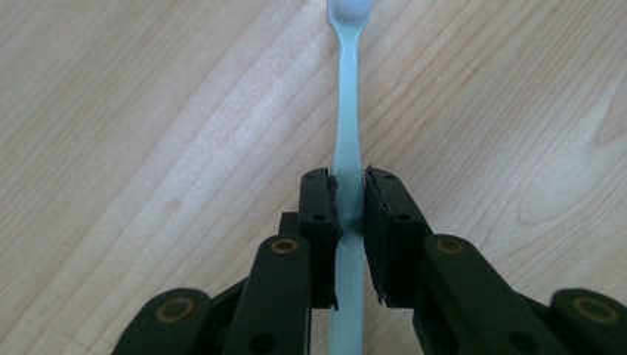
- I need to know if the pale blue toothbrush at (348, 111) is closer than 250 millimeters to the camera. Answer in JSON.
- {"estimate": true}
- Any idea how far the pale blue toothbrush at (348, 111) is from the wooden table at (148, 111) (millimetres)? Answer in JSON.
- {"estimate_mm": 78}
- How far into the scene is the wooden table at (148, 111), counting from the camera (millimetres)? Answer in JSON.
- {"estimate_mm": 125}
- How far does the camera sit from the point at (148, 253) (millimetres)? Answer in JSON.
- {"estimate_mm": 133}
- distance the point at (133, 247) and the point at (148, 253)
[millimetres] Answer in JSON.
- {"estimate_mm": 7}
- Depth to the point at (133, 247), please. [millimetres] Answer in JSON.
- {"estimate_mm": 133}
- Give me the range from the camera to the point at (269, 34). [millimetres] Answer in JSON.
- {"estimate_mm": 121}
